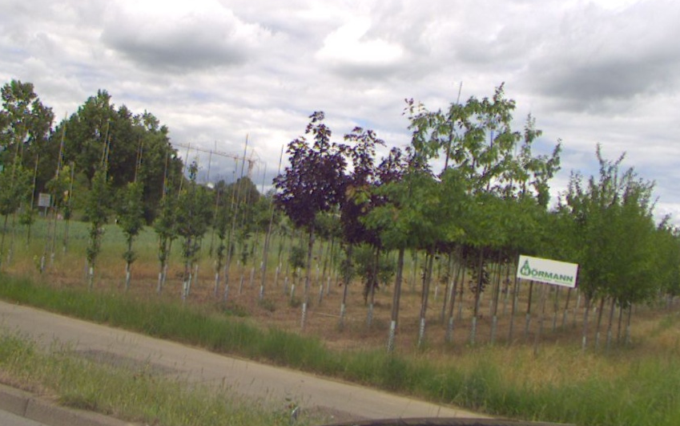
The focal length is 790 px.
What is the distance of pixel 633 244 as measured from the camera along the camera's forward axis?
2140 cm

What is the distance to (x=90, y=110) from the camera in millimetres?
63812

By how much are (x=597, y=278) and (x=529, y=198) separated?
4.98 meters

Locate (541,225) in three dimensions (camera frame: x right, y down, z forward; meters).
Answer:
(4.99, 0.30, 20.51)

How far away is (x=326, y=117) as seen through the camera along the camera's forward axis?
18.0 meters

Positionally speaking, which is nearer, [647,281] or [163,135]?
[647,281]

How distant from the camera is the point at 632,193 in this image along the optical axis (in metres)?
20.9

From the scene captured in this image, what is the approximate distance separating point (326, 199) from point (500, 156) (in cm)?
444

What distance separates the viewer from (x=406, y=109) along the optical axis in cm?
1542

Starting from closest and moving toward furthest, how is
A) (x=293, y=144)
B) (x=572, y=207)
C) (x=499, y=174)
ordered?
1. (x=293, y=144)
2. (x=499, y=174)
3. (x=572, y=207)

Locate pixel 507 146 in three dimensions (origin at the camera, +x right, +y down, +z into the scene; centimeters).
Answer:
(405, -156, 2005)

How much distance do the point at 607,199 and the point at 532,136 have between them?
4.40 meters

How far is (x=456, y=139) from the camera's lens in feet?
70.1

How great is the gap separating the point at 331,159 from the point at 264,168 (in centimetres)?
1367

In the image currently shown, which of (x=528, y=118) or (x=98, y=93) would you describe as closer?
(x=528, y=118)

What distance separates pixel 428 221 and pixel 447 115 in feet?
7.08

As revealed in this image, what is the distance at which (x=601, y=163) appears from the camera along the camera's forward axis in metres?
20.7

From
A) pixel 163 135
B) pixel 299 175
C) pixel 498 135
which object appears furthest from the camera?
pixel 163 135

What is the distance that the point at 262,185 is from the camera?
31.4 m

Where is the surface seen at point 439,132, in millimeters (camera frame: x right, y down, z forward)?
(2067, -1624, 17098)

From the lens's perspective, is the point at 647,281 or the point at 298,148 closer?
the point at 298,148

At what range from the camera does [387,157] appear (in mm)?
21856

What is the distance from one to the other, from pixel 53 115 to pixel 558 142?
44064mm
